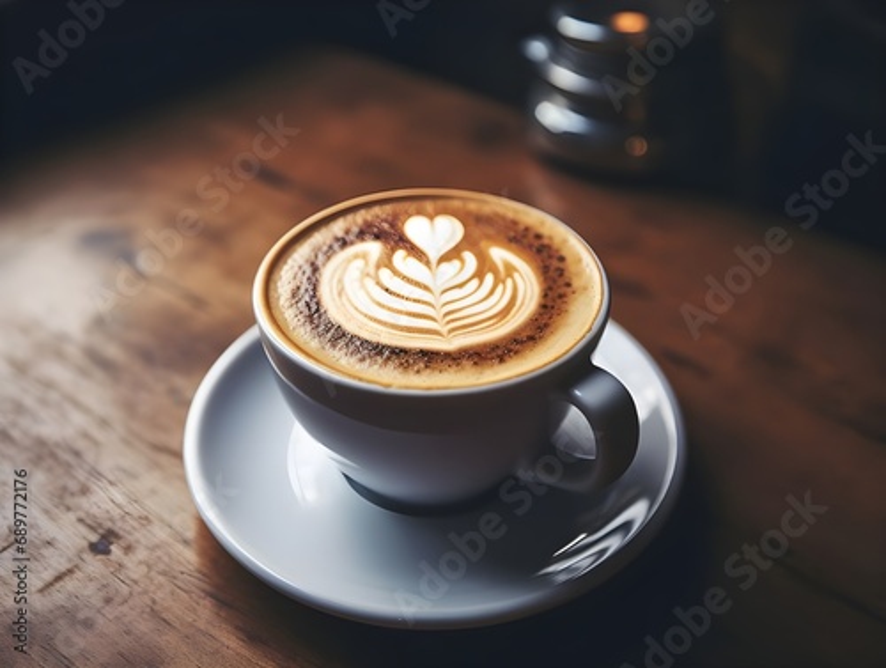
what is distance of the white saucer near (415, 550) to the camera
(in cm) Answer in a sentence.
Looking through the camera, the white saucer near (415, 550) is about 42.8 cm away.
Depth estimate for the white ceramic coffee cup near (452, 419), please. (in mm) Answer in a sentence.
The camera sees the white ceramic coffee cup near (452, 419) at a depth of 404 mm.
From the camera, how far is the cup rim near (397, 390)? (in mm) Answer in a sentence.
Looking through the camera, the cup rim near (397, 390) is about 400 mm away.
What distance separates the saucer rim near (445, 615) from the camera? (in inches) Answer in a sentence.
The saucer rim near (445, 615) sits 15.6 in from the camera.
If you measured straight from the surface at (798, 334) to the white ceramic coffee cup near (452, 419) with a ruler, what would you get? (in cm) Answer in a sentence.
Measured point to point, the surface at (798, 334) and the white ceramic coffee cup near (452, 419) are 18.4 cm apart.
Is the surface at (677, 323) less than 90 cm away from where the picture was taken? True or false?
True
